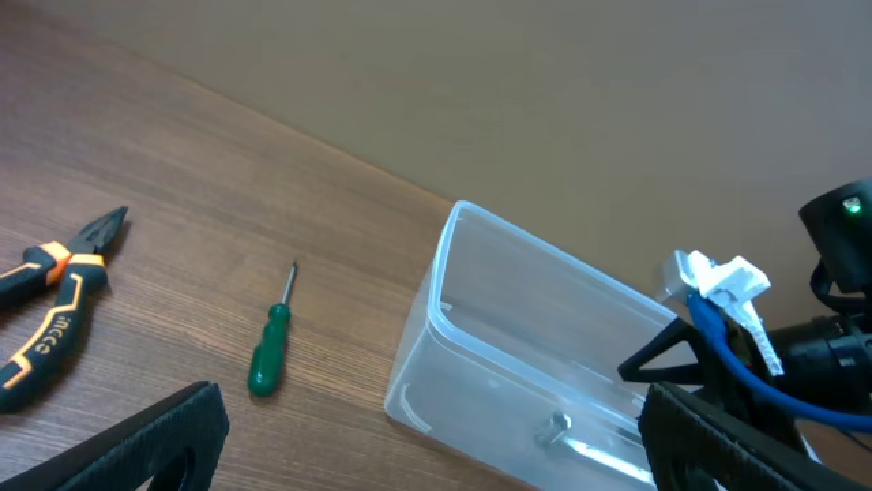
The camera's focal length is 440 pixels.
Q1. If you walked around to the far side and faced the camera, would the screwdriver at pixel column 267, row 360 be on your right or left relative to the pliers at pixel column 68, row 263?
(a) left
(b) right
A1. (a) left

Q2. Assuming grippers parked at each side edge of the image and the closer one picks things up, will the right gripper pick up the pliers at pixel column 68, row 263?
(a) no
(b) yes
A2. (a) no

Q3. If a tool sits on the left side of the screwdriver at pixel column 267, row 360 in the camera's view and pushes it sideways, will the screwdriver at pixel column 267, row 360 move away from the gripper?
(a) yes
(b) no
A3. (b) no

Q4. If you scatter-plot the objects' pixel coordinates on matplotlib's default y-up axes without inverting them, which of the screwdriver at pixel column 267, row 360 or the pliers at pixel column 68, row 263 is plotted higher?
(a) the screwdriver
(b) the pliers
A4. (a) the screwdriver

